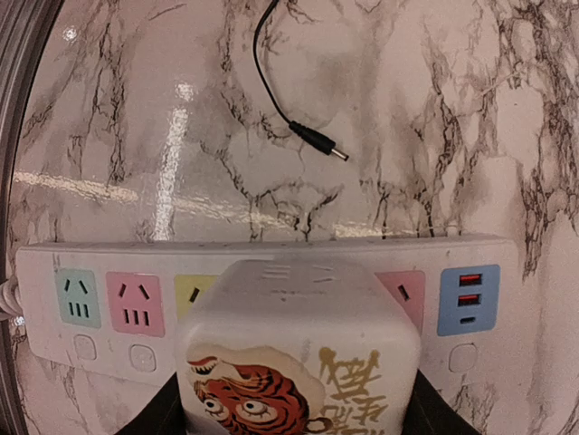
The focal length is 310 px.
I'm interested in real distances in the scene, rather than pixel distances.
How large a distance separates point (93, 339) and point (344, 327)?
157 millimetres

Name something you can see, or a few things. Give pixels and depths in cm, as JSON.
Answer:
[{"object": "white tiger-printed cube plug", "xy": [298, 363], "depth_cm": 6.0}, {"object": "loose barrel-jack lead", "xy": [312, 140], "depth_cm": 16.0}]

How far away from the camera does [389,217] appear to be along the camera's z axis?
161mm

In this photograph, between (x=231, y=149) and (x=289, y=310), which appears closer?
(x=289, y=310)

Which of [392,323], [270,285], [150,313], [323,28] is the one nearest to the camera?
[392,323]

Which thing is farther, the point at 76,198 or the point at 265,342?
the point at 76,198

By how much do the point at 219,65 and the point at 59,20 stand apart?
0.174m

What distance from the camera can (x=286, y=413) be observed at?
0.060 meters

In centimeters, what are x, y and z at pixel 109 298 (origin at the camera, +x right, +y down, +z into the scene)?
(-9.3, 4.5, 14.6)

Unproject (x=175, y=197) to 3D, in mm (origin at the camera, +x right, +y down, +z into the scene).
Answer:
(-61, -10, 173)

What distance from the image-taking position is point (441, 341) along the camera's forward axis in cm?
13.0

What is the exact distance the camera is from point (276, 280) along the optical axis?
0.290 feet

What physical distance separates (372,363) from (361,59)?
6.35 inches

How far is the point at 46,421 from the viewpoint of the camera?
191mm

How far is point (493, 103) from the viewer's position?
154 millimetres

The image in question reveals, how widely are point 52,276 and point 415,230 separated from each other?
21.2 cm

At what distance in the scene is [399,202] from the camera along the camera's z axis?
0.161 metres

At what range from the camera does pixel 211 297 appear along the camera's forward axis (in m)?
0.072
